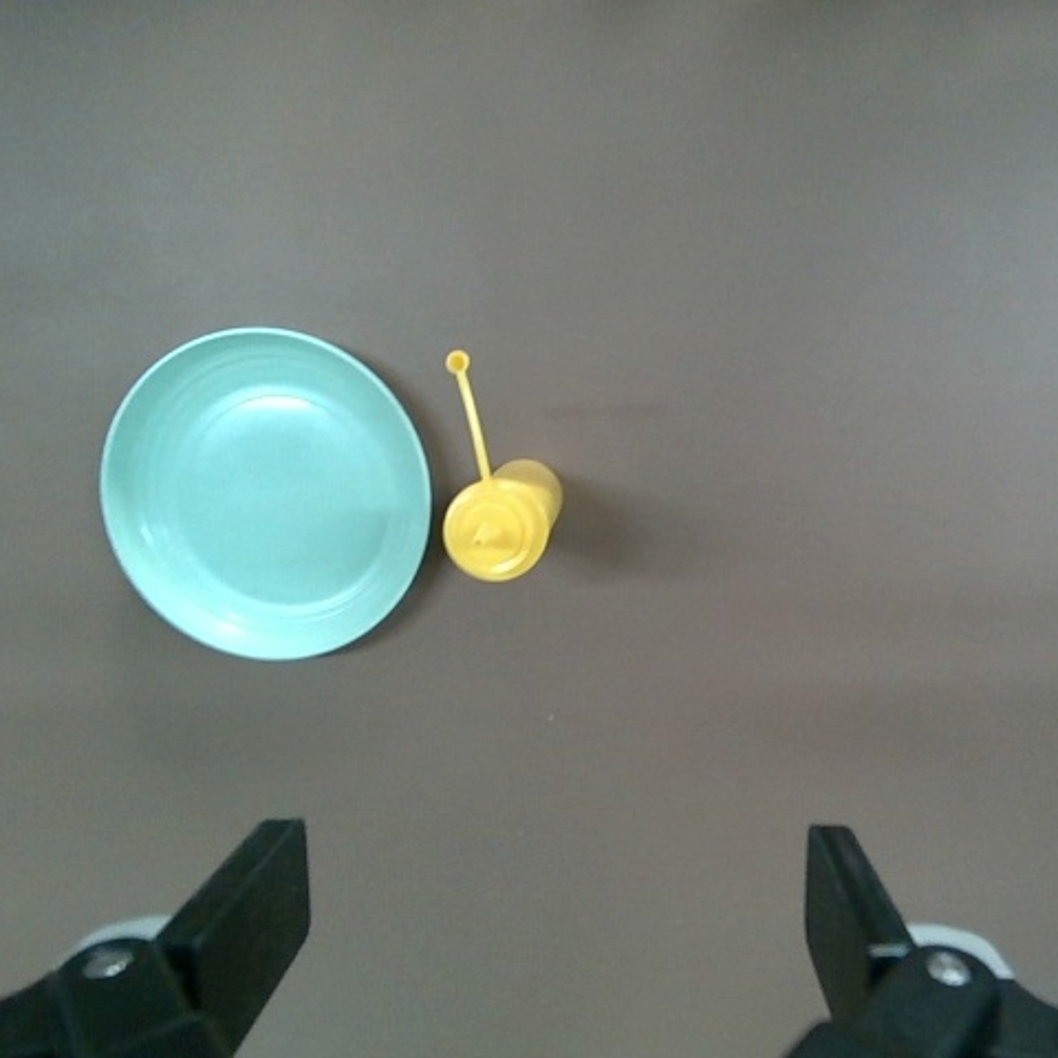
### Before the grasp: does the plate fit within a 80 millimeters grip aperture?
no

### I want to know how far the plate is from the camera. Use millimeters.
524 millimeters

